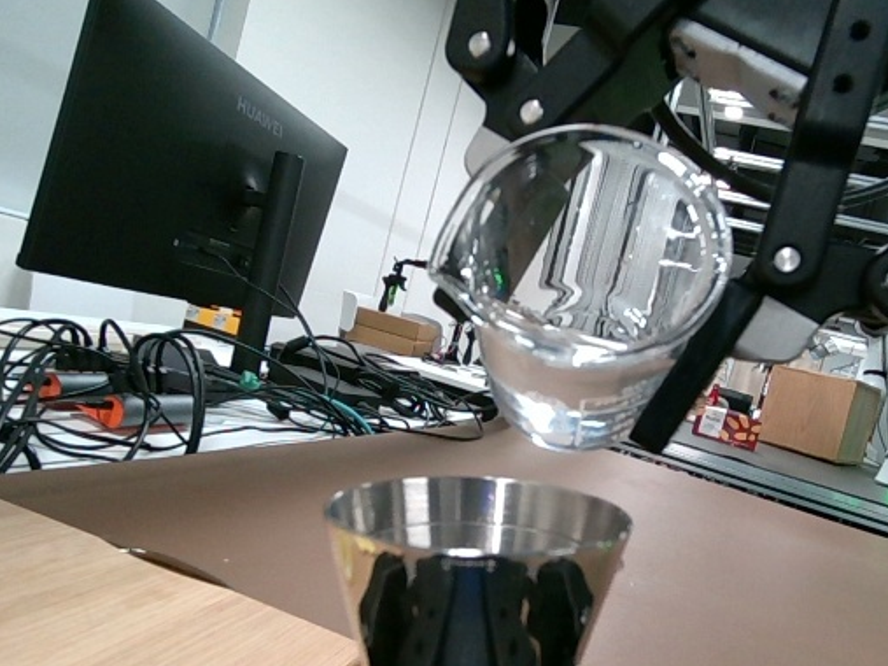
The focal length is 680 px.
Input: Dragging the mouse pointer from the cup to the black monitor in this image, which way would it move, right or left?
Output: left
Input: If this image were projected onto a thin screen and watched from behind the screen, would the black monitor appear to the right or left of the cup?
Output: right
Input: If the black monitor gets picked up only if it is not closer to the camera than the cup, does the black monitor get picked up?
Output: yes
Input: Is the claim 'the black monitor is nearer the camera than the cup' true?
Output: no
